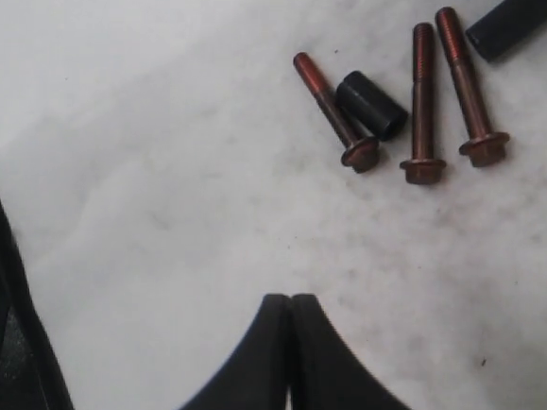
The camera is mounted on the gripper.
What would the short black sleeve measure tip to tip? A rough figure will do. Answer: 4cm
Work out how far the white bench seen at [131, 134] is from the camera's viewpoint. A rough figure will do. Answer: 30cm
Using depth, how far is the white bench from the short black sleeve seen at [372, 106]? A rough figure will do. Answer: 17cm
